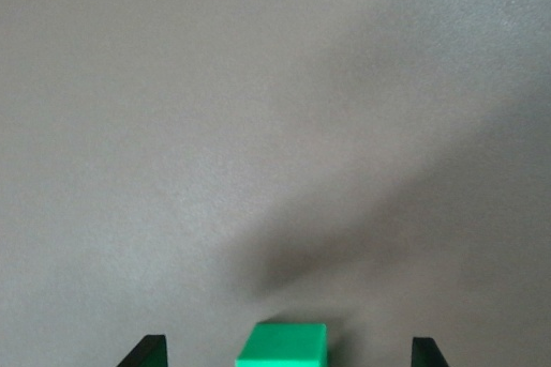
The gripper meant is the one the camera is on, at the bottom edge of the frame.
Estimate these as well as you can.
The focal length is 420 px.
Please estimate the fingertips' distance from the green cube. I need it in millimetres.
17 millimetres
